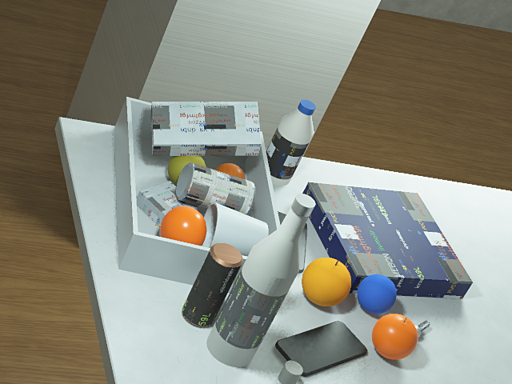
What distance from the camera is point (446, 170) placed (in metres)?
4.57

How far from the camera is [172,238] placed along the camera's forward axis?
6.547 feet

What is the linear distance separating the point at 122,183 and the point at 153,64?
42.53 inches

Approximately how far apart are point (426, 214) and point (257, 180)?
34.6cm

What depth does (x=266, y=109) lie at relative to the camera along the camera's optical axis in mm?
3299

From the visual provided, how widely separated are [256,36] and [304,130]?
928 millimetres

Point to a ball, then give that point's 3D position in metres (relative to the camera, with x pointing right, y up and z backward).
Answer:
(377, 294), at (0.201, -0.169, -2.078)

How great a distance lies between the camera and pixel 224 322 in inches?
73.16

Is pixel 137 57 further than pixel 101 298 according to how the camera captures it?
Yes

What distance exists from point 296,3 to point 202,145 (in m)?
1.06

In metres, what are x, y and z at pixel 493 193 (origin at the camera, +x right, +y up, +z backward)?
(0.492, -0.002, -2.602)

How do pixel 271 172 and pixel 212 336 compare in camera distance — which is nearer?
pixel 212 336

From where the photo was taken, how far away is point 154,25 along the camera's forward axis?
10.303 feet

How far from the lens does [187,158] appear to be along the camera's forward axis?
215.6 centimetres

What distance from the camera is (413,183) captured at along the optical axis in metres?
2.51

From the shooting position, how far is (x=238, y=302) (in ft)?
6.00

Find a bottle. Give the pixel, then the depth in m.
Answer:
(259,290), 1.800 m

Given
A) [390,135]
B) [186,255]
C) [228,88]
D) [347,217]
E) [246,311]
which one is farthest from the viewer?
[390,135]

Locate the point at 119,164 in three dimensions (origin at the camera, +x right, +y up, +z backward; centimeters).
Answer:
(-23.3, 4.7, -214.2)
